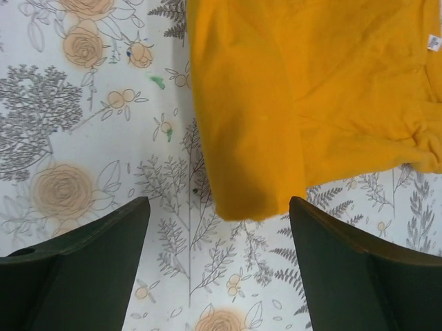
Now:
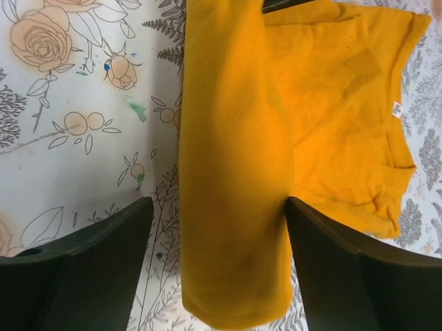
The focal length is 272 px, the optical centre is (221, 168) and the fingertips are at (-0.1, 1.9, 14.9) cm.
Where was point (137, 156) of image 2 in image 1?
[164, 116]
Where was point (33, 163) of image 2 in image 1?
[94, 132]
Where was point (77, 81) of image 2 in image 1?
[111, 69]
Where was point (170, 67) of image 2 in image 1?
[175, 42]
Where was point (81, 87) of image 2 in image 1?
[114, 72]
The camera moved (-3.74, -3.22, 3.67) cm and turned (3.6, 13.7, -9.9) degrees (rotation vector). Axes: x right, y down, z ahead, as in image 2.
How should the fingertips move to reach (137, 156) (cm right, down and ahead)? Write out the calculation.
Same point in image 1: (164, 116)
Lens distortion: small
Corrected for the turn = (164, 116) rotated by (-3.6, -13.7, 9.9) degrees = (102, 115)
Shift in y = 115 − 156 = -41 px
Pixels from centre = 115 − 168 = -53 px
Depth = (focal length × move down − pixels from centre × move ahead) ÷ shift = (272 × (-3.22) − (-53) × 3.67) ÷ (-41) = (-875.84 − (-194.51)) ÷ (-41) = -681.33 ÷ (-41) = 16.6 cm
Right of the camera = (x − centre x) × depth ÷ focal length = (137 − 221) × 16.6 ÷ 272 = -5.1 cm
Down from the camera = (y − centre y) × depth ÷ focal length = (156 − 168) × 16.6 ÷ 272 = -0.7 cm
Offset = (right, down, depth) − fingertips = (-5.1, -0.7, 16.6) − (-0.1, 1.9, 14.9) = (-5.0, -2.6, 1.7) cm
Between the fingers? no
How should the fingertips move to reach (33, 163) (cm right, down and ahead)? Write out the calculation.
Same point in image 1: (94, 132)
Lens distortion: small
Corrected for the turn = (94, 132) rotated by (-3.6, -13.7, 9.9) degrees = (13, 115)
Shift in y = 115 − 163 = -48 px
Pixels from centre = 115 − 168 = -53 px
Depth = (focal length × move down − pixels from centre × move ahead) ÷ shift = (272 × (-3.22) − (-53) × 3.67) ÷ (-48) = (-875.84 − (-194.51)) ÷ (-48) = -681.33 ÷ (-48) = 14.2 cm
Right of the camera = (x − centre x) × depth ÷ focal length = (33 − 221) × 14.2 ÷ 272 = -9.8 cm
Down from the camera = (y − centre y) × depth ÷ focal length = (163 − 168) × 14.2 ÷ 272 = -0.3 cm
Offset = (right, down, depth) − fingertips = (-9.8, -0.3, 14.2) − (-0.1, 1.9, 14.9) = (-9.7, -2.2, -0.7) cm
Between the fingers? no
